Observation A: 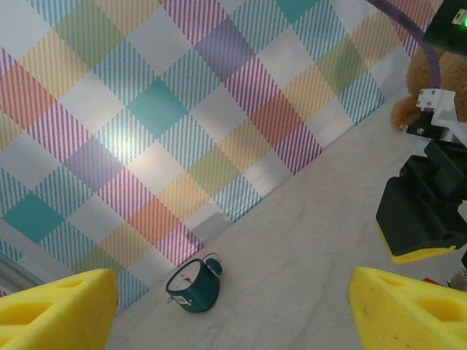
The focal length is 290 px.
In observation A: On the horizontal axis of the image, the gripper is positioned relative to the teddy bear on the left.
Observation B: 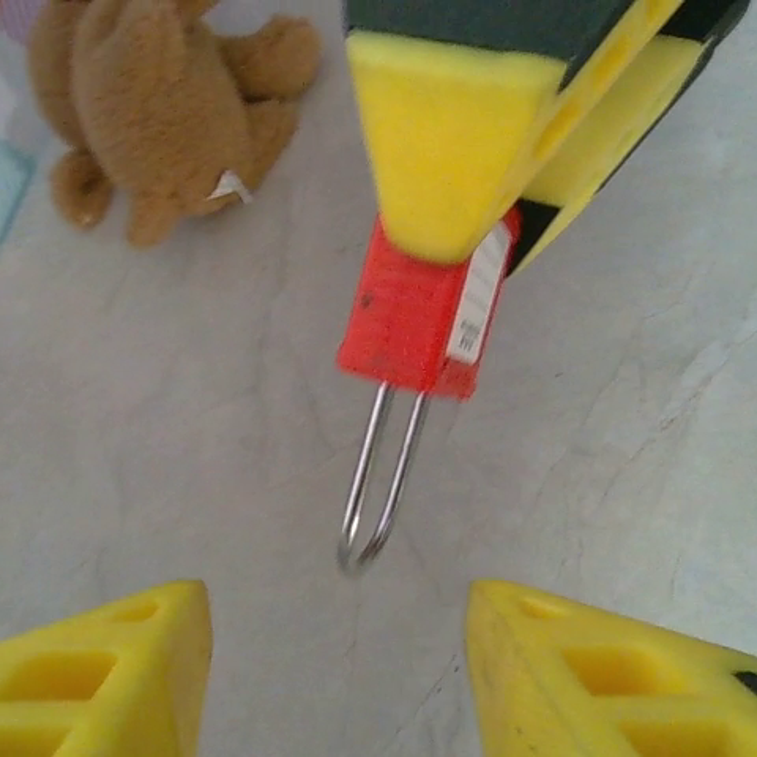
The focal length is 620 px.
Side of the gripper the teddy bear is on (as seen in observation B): left
